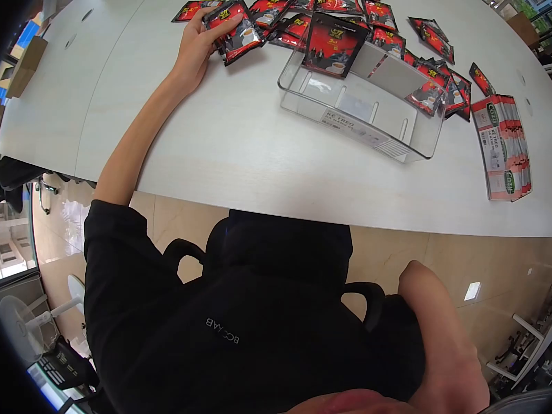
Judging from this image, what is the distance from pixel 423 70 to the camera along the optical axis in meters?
0.24

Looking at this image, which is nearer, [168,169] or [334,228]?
[168,169]

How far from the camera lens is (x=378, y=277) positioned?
3.203 ft

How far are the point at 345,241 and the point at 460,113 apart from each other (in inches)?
16.70

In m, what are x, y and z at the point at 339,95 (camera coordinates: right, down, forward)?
(0.089, -0.161, 0.267)

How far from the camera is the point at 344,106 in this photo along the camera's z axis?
0.880 ft

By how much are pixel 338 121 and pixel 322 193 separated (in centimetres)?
9.8

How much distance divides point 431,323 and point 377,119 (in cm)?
28.3

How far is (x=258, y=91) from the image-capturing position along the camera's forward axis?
0.27 m

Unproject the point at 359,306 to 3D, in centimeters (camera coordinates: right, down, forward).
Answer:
(23.3, 29.6, 53.6)

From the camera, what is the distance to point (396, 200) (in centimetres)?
28.0

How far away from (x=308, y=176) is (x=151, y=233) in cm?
108.1

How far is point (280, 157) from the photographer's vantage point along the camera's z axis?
278 mm

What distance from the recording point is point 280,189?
28.1cm

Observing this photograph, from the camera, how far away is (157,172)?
0.921 feet

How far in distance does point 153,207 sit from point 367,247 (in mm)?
1183

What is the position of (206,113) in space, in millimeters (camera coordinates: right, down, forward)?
(-104, -132, 276)

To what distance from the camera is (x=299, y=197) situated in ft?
0.92

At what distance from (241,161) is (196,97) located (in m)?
0.13
